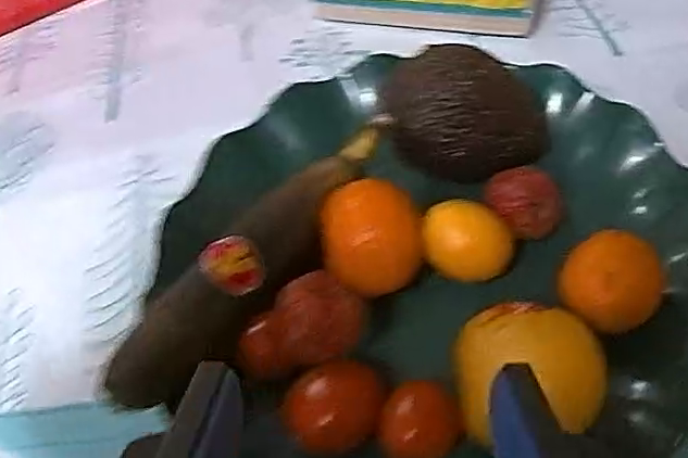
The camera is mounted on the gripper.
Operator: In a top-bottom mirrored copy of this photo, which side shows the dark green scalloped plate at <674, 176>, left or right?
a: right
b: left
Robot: a
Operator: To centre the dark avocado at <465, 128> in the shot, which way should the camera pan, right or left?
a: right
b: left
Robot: a
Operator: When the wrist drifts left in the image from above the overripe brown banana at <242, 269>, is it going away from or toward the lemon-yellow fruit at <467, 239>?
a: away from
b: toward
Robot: a
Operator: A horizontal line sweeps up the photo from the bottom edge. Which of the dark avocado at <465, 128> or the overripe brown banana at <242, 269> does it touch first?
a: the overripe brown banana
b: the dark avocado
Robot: a
